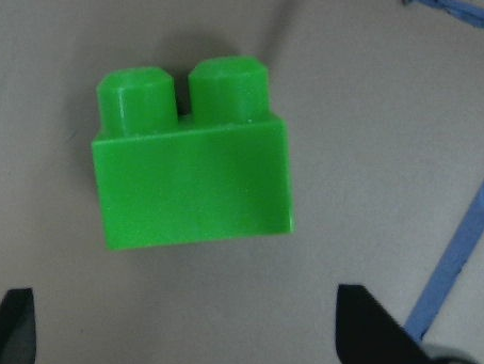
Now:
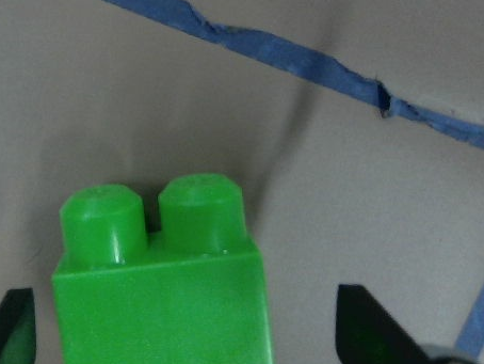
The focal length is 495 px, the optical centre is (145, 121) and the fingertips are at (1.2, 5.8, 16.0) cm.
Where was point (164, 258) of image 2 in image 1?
[193, 127]
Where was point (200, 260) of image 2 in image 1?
[227, 128]
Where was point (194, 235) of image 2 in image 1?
[222, 105]
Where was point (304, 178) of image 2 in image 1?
[326, 64]
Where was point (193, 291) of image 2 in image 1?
[220, 156]
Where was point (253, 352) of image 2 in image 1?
[275, 212]
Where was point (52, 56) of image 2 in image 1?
out of view
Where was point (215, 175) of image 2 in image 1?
[242, 56]
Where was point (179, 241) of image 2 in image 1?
[207, 112]
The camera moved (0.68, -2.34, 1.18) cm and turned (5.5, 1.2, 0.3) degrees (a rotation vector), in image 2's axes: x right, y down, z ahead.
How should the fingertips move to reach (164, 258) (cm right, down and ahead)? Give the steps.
Same point in image 1: (193, 127)
Lens distortion: small
With the camera's turn undone = (193, 127) rotated by (-5.5, -1.2, -0.3) degrees = (183, 174)
Shift in y = 174 − 258 = -84 px
Pixels from centre = 174 − 121 = 53 px
Depth = (focal length × move down − pixels from centre × move ahead) / shift = (495 × (-2.34) − 53 × 1.18) / (-84) = (-1158.3 − 62.54) / (-84) = -1220.84 / (-84) = 14.5 cm
Right of the camera = (x − centre x) × depth / focal length = (164 − 145) × 14.5 / 495 = 0.6 cm
Down from the camera = (y − centre y) × depth / focal length = (258 − 121) × 14.5 / 495 = 4.0 cm
Offset = (right, down, depth) − fingertips = (0.6, 4.0, 14.5) − (1.2, 5.8, 16.0) = (-0.6, -1.8, -1.5) cm
Between the fingers? no
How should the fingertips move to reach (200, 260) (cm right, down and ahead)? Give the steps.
Same point in image 1: (227, 128)
Lens distortion: small
With the camera's turn undone = (227, 128) rotated by (-5.5, -1.2, -0.3) degrees = (217, 175)
Shift in y = 175 − 260 = -85 px
Pixels from centre = 175 − 121 = 54 px
Depth = (focal length × move down − pixels from centre × move ahead) / shift = (495 × (-2.34) − 54 × 1.18) / (-85) = (-1158.3 − 63.72) / (-85) = -1222.02 / (-85) = 14.4 cm
Right of the camera = (x − centre x) × depth / focal length = (200 − 145) × 14.4 / 495 = 1.6 cm
Down from the camera = (y − centre y) × depth / focal length = (260 − 121) × 14.4 / 495 = 4.0 cm
Offset = (right, down, depth) − fingertips = (1.6, 4.0, 14.4) − (1.2, 5.8, 16.0) = (0.4, -1.8, -1.6) cm
Between the fingers? no
